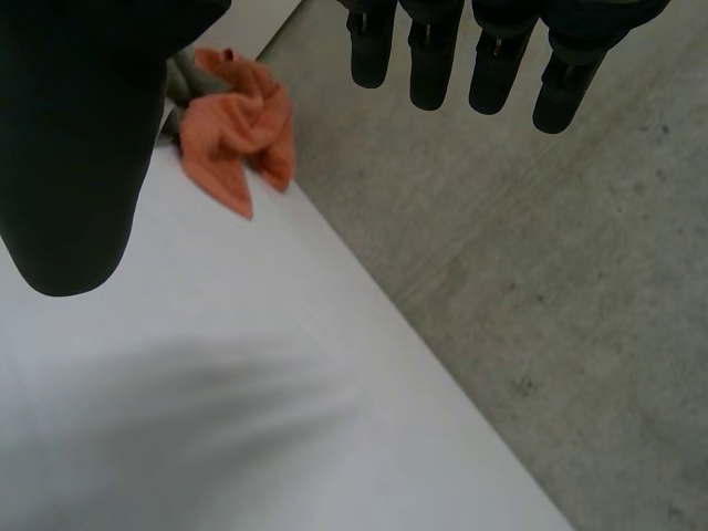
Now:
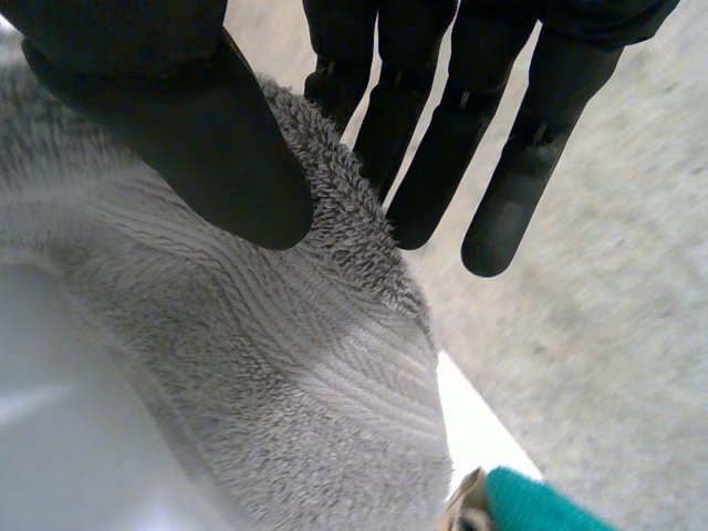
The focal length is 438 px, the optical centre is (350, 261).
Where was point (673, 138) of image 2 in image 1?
out of view
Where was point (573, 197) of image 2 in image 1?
[689, 340]
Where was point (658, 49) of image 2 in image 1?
out of view
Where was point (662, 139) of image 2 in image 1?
out of view
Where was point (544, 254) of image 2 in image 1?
[664, 400]
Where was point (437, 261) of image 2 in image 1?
[542, 402]
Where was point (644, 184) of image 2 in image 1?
out of view
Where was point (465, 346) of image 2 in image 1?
[580, 502]
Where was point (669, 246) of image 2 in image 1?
out of view
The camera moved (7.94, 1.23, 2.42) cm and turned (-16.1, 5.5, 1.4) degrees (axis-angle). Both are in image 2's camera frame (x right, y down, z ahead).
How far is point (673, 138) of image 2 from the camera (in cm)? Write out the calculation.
Same point in image 1: out of view, so can't triangulate
Estimated depth ≈ 48.2 cm
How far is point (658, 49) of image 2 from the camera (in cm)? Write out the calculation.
Same point in image 1: out of view, so can't triangulate
Estimated depth ≈ 47.6 cm
